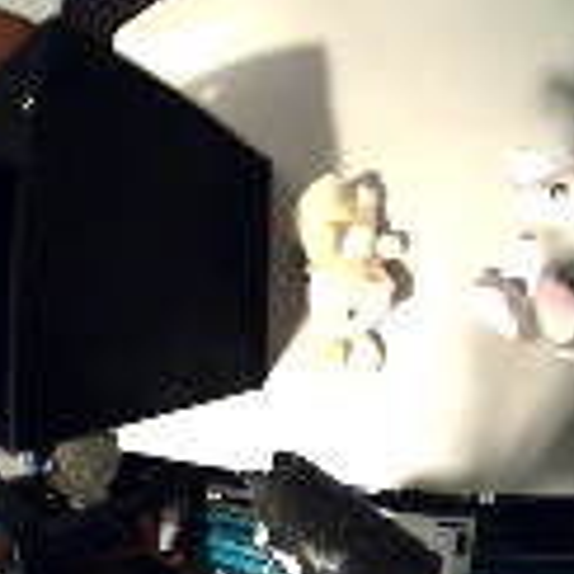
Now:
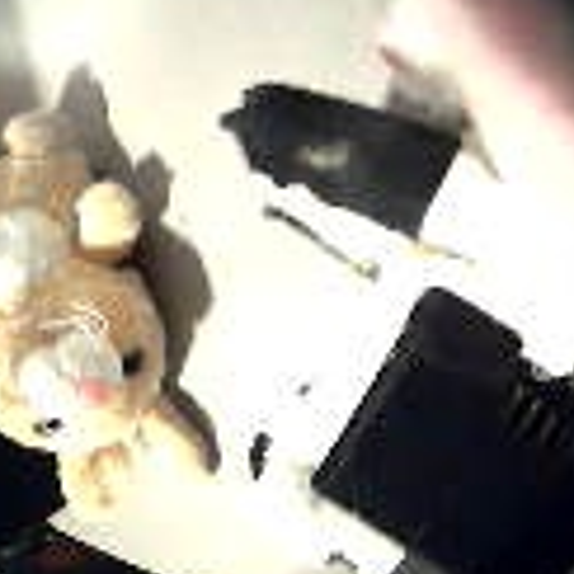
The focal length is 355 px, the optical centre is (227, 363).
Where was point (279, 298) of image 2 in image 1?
[442, 300]
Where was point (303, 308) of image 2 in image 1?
[450, 305]
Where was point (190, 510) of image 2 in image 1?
[340, 403]
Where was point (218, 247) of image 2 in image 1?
[423, 275]
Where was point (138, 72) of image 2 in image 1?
[410, 196]
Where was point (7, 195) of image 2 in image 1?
[358, 216]
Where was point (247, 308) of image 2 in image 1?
[427, 300]
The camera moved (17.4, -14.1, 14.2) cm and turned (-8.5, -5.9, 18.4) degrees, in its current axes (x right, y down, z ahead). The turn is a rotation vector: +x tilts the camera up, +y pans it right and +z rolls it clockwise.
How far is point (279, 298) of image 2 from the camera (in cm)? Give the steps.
Same point in image 1: (442, 300)
Lens distortion: too large to triangulate
Depth ~ 11.7 cm
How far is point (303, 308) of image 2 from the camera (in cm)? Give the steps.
Same point in image 1: (450, 305)
Lens distortion: too large to triangulate
Depth ~ 11.3 cm
